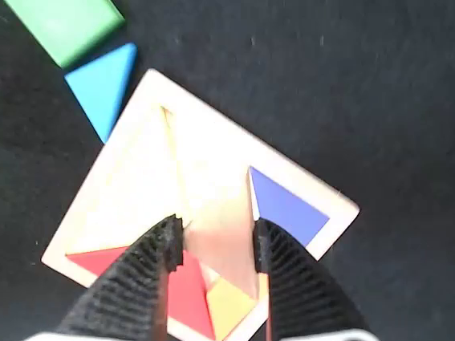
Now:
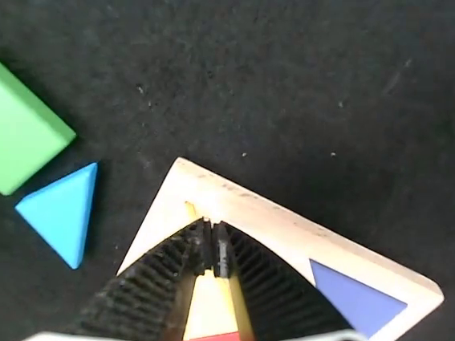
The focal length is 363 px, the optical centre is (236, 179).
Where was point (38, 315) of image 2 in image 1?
[59, 213]
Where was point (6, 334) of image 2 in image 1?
[25, 238]
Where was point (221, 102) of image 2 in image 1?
out of view
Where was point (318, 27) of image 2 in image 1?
out of view
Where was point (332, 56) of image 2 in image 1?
out of view
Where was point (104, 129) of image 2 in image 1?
[145, 15]
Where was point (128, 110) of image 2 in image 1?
out of view
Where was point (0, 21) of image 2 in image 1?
out of view
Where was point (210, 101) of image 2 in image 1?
out of view
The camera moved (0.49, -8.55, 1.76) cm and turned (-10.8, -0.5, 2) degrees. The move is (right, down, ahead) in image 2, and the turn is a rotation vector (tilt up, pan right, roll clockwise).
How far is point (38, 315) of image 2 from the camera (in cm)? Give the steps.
In image 1: (59, 213)
Lens distortion: small
Without the rotation = (59, 213) rotated by (10.8, 0.5, -2) degrees = (63, 150)
Shift in y = 150 - 315 = -165 px
Pixels from centre = 150 - 179 = -29 px
Depth = (focal length * move down - pixels from centre * move ahead) / shift = (363 * (-8.55) - (-29) * 1.76) / (-165) = (-3103.65 - (-51.04)) / (-165) = -3052.61 / (-165) = 18.5 cm
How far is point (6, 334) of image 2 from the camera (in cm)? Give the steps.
In image 1: (25, 238)
Lens distortion: small
Without the rotation = (25, 238) rotated by (10.8, 0.5, -2) degrees = (33, 176)
Shift in y = 176 - 334 = -158 px
Pixels from centre = 176 - 179 = -3 px
Depth = (focal length * move down - pixels from centre * move ahead) / shift = (363 * (-8.55) - (-3) * 1.76) / (-158) = (-3103.65 - (-5.28)) / (-158) = -3098.37 / (-158) = 19.6 cm
